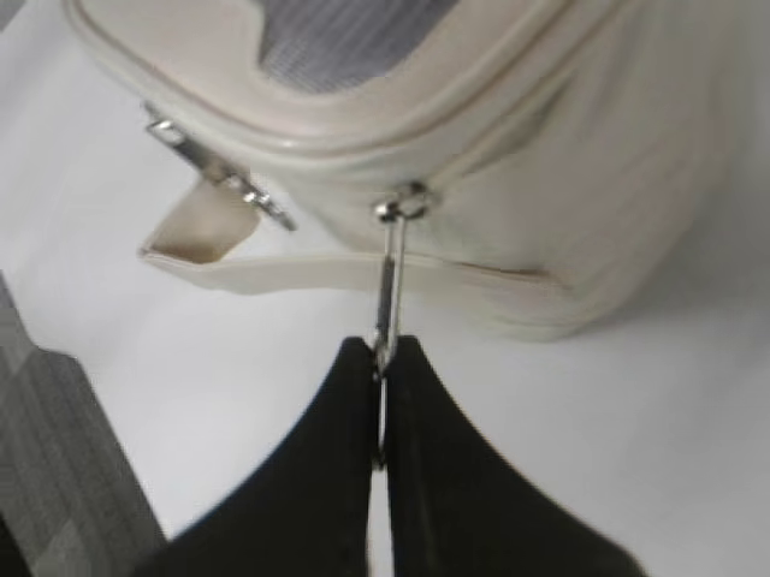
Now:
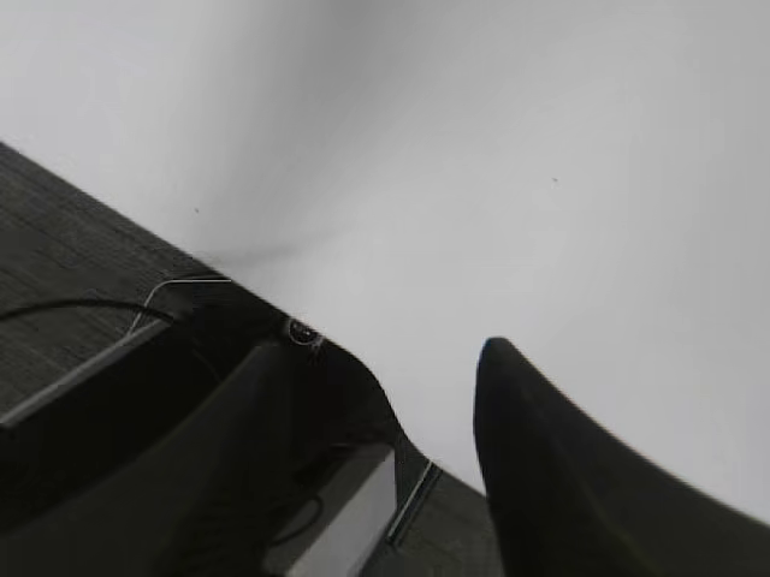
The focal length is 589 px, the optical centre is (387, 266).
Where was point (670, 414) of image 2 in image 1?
out of view
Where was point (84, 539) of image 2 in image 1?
on the gripper
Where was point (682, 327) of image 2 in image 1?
out of view
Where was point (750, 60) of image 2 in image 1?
out of view
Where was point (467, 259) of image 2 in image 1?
out of view
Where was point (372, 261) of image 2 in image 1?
out of view
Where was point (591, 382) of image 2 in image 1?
out of view
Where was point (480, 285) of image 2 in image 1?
out of view
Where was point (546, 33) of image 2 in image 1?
out of view
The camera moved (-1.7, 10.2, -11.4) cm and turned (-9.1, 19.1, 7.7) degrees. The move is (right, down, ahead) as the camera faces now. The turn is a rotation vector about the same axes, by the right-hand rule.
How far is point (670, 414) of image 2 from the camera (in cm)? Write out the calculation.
In image 1: out of view, so can't triangulate
Depth ≈ 24.0 cm
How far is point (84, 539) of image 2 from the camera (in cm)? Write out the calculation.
In image 1: it moves with the camera, so can't triangulate
Depth ≈ 6.1 cm
